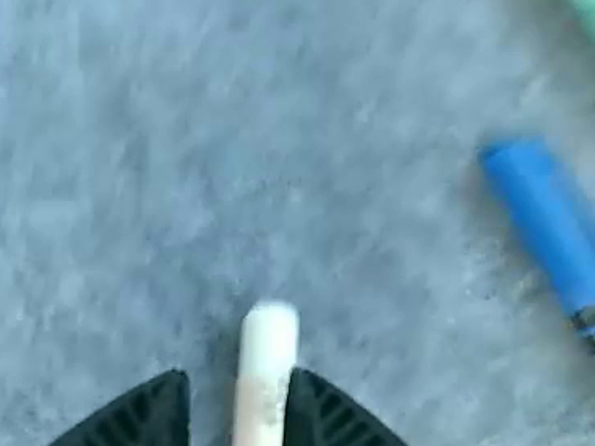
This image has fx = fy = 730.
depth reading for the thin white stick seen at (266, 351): 14.8 centimeters
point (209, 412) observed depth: 15.1 centimeters
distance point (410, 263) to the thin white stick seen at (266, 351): 3.9 centimeters
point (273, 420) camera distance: 14.5 centimeters
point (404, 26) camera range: 17.4 centimeters
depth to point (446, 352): 16.2 centimeters
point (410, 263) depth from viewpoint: 16.4 centimeters
